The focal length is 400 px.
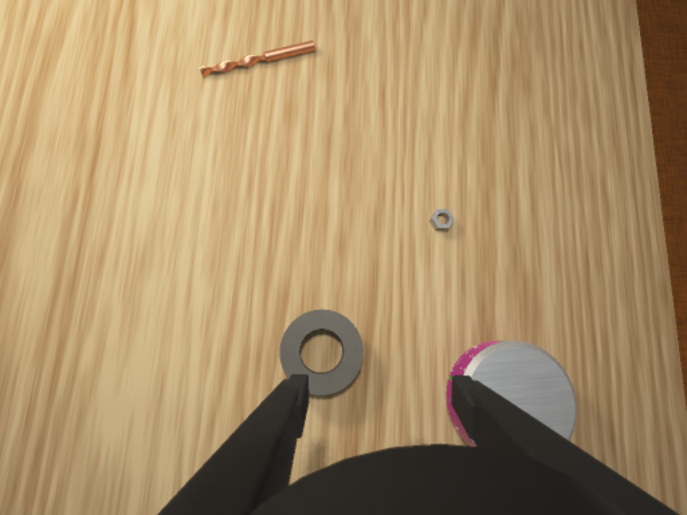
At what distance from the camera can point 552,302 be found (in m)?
0.329

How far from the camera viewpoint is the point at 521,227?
1.117ft

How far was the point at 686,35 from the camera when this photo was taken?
46.91 inches

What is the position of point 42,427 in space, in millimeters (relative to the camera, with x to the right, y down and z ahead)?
(-211, 119, 282)

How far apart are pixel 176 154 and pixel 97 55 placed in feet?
0.378

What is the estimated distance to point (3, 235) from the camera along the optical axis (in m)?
0.307

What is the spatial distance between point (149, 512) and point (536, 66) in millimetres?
483

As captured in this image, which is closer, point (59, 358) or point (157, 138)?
point (59, 358)

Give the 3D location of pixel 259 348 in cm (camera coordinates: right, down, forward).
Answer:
(-6.3, 6.9, 30.4)

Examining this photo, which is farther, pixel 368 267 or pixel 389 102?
pixel 389 102

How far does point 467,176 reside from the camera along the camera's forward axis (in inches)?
13.65

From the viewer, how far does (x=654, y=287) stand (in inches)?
13.32

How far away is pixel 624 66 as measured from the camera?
1.255 ft

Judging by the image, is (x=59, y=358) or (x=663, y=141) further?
(x=663, y=141)

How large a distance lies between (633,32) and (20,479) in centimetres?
63.6

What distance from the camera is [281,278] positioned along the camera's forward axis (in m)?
0.316

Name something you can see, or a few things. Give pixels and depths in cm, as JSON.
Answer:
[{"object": "nut", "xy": [446, 216], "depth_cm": 33.3}, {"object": "can", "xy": [519, 382], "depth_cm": 27.9}]

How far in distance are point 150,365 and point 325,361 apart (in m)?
0.128
